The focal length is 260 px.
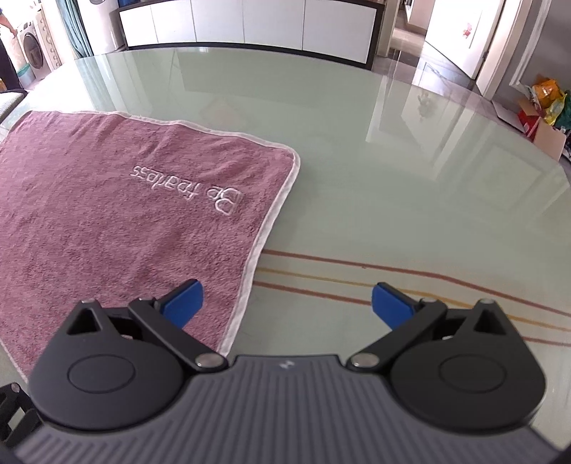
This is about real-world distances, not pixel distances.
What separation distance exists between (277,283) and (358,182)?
0.129 m

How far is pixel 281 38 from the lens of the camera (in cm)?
133.7

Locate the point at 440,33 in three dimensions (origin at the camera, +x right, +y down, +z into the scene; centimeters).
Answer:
(144.0, -174.4, 168.8)

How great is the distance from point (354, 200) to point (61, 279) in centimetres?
30.3

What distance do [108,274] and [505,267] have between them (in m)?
0.391

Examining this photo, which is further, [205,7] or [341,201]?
[205,7]

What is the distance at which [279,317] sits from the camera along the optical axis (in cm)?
18.8

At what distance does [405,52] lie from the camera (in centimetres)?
170.2

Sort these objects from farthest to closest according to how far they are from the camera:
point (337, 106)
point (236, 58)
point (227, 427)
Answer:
point (236, 58)
point (337, 106)
point (227, 427)

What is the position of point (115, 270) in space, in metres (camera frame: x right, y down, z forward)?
(-0.152, 0.044, 0.200)

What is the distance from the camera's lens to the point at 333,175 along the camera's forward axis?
0.260 meters

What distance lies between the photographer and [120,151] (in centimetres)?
28.1

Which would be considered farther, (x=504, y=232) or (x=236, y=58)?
(x=236, y=58)

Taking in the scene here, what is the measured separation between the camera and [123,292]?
19.0 cm

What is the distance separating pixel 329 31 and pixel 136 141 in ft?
4.571

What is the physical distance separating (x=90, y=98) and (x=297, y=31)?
1.322 metres

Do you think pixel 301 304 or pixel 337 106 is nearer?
pixel 301 304

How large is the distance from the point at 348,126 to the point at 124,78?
17.25 inches

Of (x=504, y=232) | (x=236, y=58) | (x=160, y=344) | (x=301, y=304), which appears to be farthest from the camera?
(x=236, y=58)

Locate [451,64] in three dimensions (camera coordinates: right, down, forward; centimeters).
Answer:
(146.1, -137.4, 169.2)

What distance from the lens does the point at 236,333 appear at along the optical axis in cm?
18.0

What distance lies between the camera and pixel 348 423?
42 mm

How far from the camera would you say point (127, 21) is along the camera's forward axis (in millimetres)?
1410
